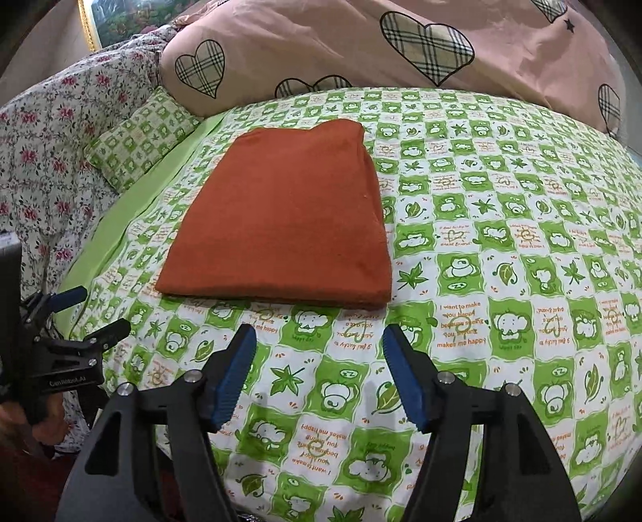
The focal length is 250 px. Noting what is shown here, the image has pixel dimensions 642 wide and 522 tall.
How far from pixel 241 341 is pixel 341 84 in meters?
0.548

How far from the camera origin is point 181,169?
438mm

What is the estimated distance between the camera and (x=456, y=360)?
0.127 metres

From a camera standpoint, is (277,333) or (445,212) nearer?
(277,333)

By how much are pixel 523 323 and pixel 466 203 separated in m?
0.139

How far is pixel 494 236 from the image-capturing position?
0.174m

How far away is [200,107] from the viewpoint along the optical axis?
0.556 meters

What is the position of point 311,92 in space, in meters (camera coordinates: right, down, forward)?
(-0.016, -0.399, 0.467)

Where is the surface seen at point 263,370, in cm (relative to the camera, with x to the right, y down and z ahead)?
(-4.0, 7.6, 16.6)

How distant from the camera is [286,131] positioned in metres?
0.347

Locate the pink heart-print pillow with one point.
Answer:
(401, 52)

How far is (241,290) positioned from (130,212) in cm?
40.7

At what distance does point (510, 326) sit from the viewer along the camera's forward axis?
0.398 ft

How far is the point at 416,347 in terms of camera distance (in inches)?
5.70

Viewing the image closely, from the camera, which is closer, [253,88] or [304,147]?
[304,147]

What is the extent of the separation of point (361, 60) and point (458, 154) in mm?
309

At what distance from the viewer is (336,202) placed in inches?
8.83
